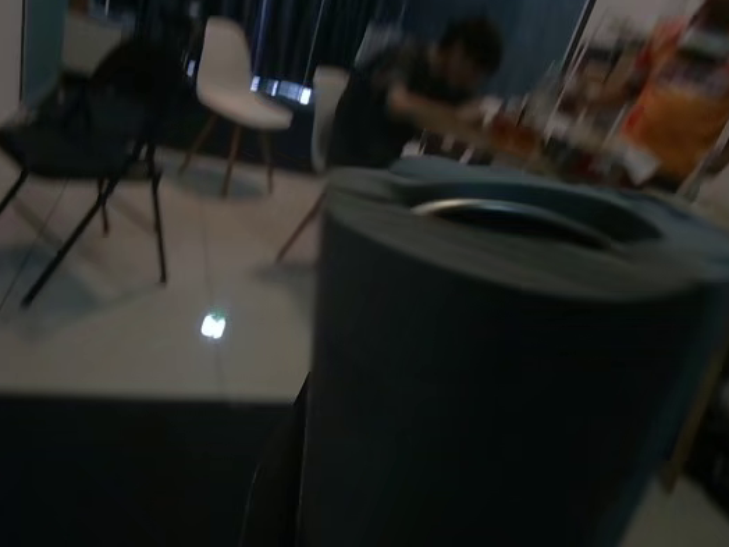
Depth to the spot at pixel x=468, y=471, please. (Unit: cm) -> Maybe 9.4 centimeters.
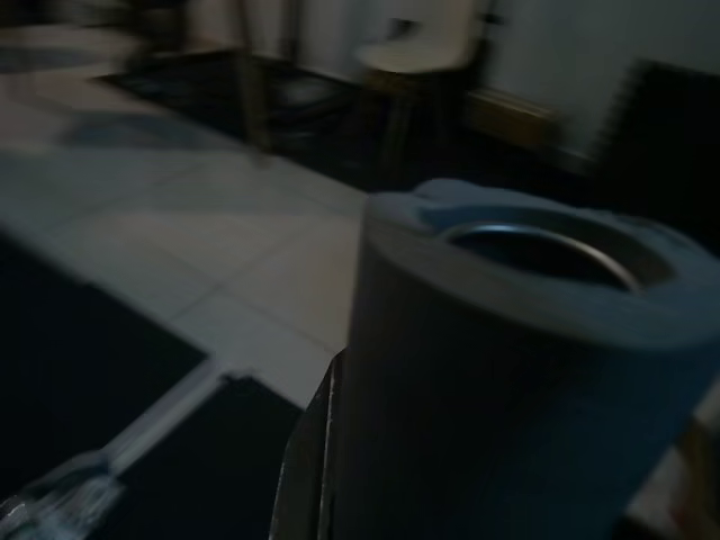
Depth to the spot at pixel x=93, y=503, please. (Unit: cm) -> Maybe 68.6 centimeters.
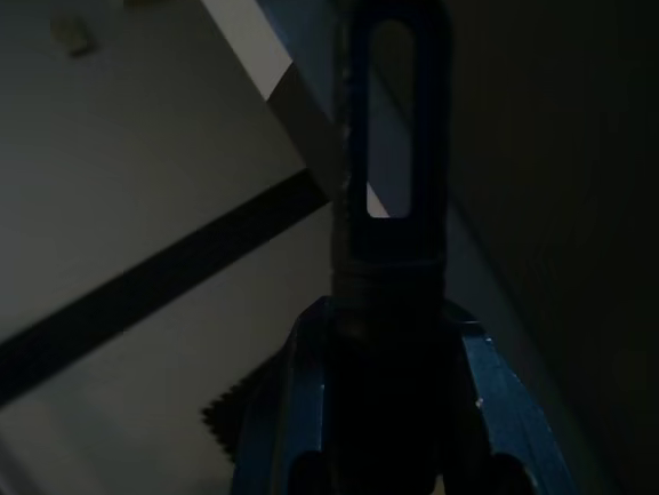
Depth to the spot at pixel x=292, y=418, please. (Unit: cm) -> Maybe 6.5 centimeters.
